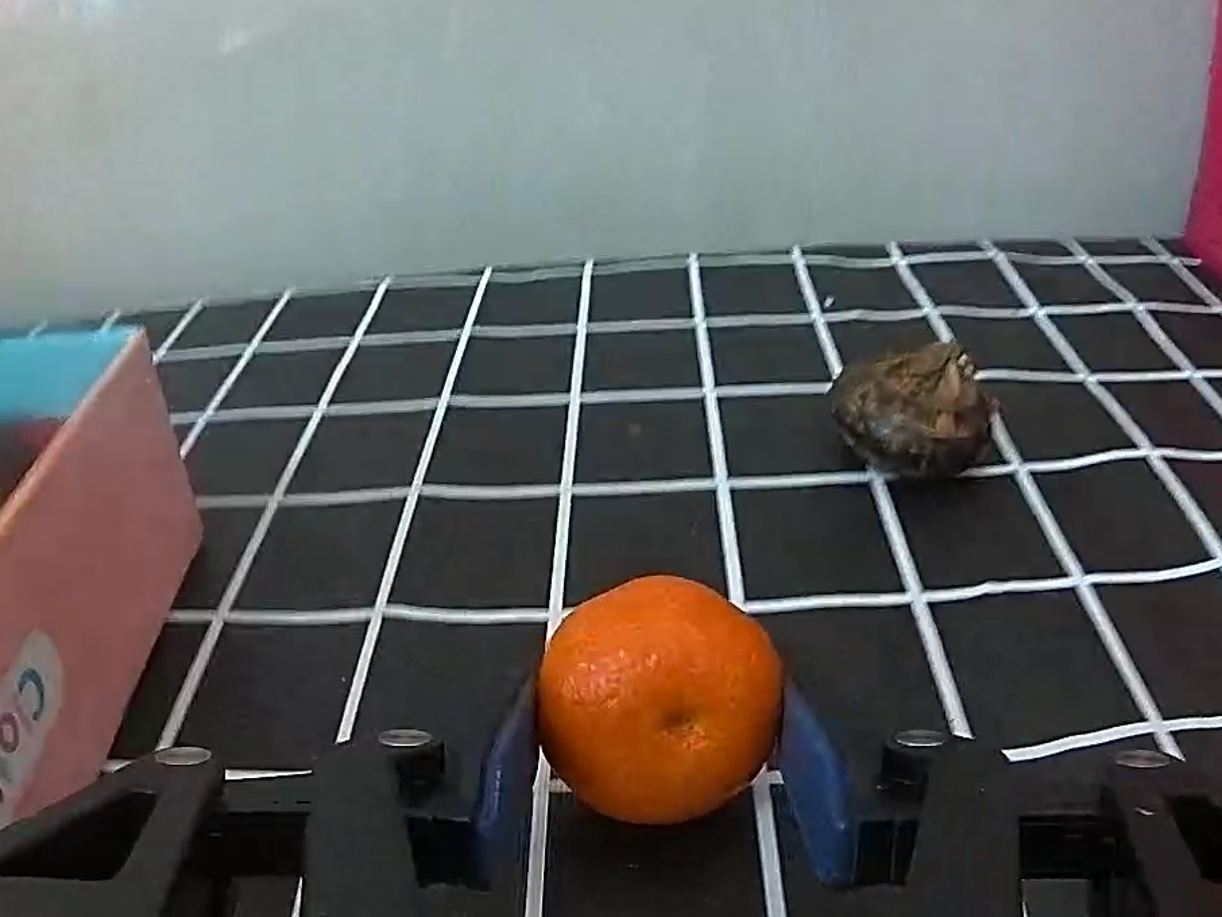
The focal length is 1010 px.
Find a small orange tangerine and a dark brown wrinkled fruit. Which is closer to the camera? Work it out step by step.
Small orange tangerine: pixel (660, 699), depth ~ 14.1 cm
Dark brown wrinkled fruit: pixel (916, 413), depth ~ 24.2 cm
Depths: 14.1 < 24.2
Answer: small orange tangerine
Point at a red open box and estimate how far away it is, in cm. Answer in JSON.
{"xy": [30, 602], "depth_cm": 15.3}
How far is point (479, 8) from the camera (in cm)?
36.9
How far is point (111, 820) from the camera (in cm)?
8.1
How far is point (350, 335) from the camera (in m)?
0.341
